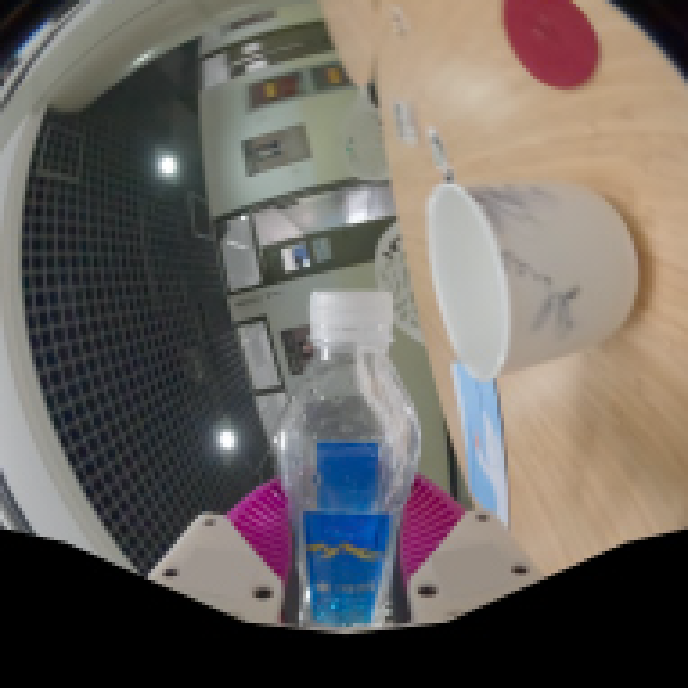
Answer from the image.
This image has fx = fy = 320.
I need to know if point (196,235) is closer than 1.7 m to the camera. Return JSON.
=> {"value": false}
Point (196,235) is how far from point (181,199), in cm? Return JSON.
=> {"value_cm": 49.8}
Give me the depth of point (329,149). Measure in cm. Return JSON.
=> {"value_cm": 377.6}
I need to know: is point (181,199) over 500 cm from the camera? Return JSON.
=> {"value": false}
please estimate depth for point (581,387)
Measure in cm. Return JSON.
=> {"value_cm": 18.8}
